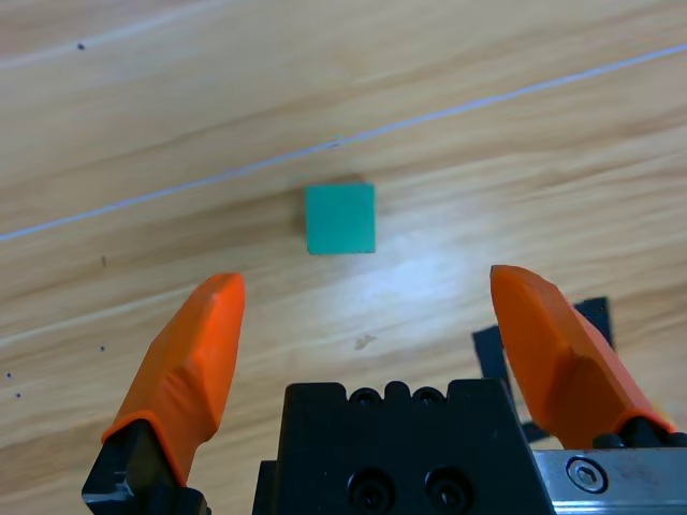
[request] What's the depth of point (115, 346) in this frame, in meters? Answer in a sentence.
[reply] The distance from the camera to point (115, 346) is 0.296 m.
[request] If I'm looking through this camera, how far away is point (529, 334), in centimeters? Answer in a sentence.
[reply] From the viewpoint of this photo, point (529, 334) is 11.1 cm away.
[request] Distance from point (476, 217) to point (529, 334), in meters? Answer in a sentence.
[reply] The vector from point (529, 334) to point (476, 217) has a length of 0.190 m.
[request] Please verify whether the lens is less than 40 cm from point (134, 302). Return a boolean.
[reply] true
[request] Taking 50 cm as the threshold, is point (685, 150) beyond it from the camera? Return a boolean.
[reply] false
